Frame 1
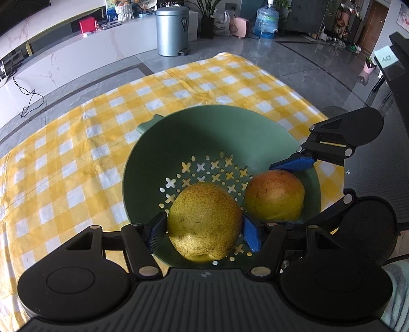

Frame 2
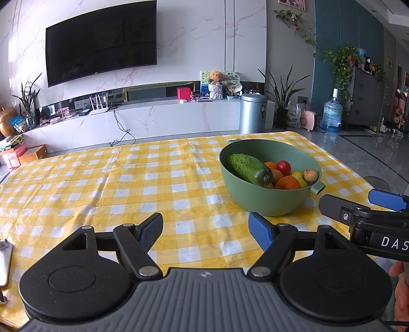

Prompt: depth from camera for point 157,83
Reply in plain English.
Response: Looks like 177.6 centimeters.

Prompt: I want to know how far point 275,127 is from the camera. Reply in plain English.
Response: Maybe 207.2 centimeters.

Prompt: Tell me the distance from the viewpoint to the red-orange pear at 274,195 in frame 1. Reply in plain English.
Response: 16.9 centimeters, roughly.

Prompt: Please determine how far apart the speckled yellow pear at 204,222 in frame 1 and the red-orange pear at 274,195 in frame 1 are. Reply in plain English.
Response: I get 8.1 centimeters.

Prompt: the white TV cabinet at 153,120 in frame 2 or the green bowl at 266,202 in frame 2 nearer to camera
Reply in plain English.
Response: The green bowl is nearer the lens.

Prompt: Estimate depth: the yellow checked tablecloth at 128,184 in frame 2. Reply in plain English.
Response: About 41.2 centimeters from the camera.

